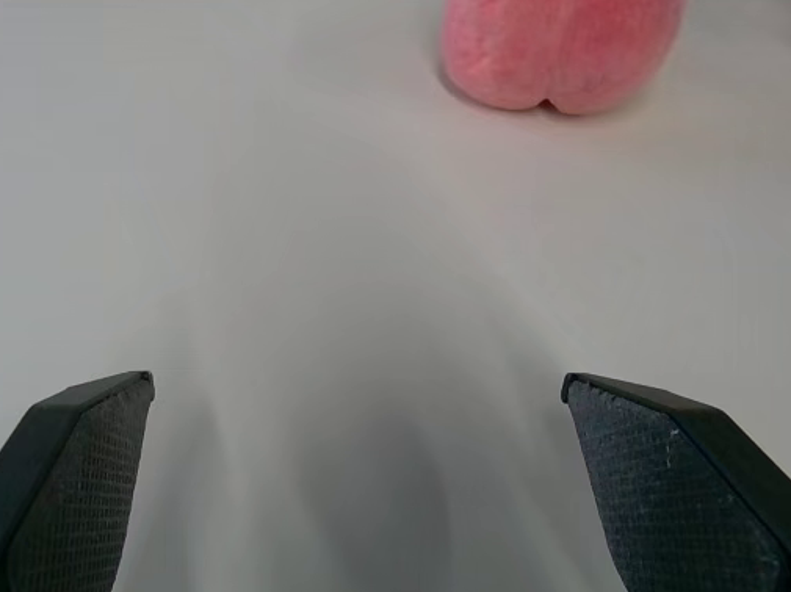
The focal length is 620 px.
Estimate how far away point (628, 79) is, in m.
0.183
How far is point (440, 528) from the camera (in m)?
0.111
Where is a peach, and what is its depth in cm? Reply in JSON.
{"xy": [563, 36], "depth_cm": 17.4}
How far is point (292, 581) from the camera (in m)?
0.108
